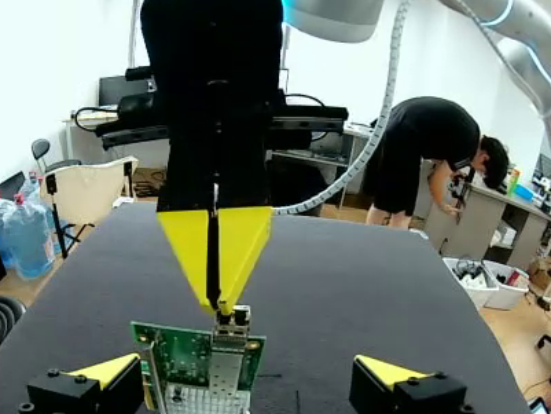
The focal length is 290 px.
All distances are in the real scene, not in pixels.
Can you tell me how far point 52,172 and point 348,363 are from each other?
4.237 ft

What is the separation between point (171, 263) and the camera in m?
0.398

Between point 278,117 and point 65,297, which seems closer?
point 278,117

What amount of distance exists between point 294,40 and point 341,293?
9.273 ft

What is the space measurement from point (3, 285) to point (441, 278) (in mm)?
2044

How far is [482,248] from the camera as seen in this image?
1.690 metres

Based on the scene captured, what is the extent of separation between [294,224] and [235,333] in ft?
1.466

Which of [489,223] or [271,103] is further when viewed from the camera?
[489,223]

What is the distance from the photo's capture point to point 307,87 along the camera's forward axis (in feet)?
9.010

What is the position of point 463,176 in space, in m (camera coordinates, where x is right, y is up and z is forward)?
(1.221, 0.244, 1.589)

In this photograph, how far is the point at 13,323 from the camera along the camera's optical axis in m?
0.434

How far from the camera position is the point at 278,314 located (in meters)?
0.339

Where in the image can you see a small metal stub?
(235, 315)

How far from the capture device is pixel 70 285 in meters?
0.314

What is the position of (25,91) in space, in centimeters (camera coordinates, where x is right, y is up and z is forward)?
(-191.4, 104.7, 152.5)

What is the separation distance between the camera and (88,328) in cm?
26.0

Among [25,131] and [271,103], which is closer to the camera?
[271,103]

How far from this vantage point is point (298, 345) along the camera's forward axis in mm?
296
